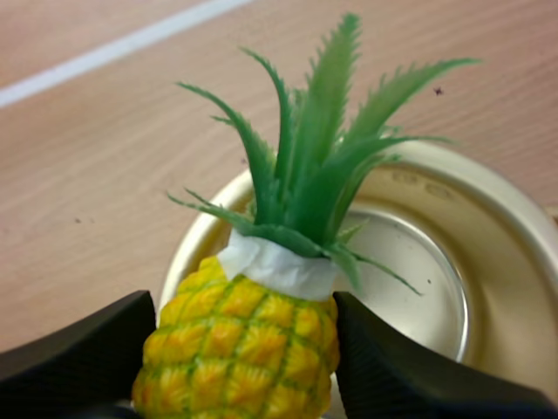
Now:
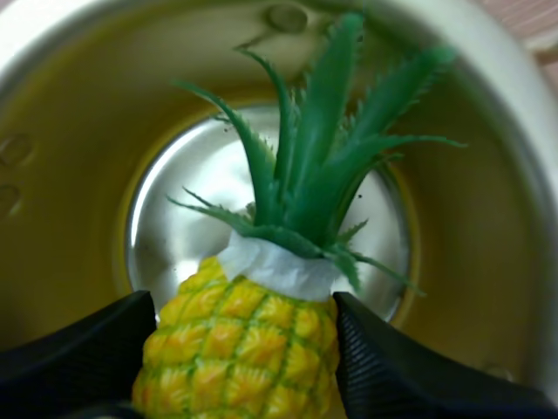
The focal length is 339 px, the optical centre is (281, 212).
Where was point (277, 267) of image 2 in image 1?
moved
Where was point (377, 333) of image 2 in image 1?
on the gripper
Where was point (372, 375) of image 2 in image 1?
on the gripper
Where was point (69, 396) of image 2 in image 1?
on the gripper
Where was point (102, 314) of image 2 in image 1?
on the gripper
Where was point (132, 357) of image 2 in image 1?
on the gripper
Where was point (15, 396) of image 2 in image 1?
on the gripper
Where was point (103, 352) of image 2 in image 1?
on the gripper
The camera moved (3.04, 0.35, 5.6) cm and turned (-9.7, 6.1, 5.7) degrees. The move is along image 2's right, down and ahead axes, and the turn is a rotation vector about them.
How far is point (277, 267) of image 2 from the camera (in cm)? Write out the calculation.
Match in image 1: it moved, so can't triangulate
Estimated depth: about 9.3 cm
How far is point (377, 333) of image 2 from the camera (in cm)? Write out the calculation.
Match in image 1: it moves with the camera, so can't triangulate
Estimated depth: about 8.4 cm
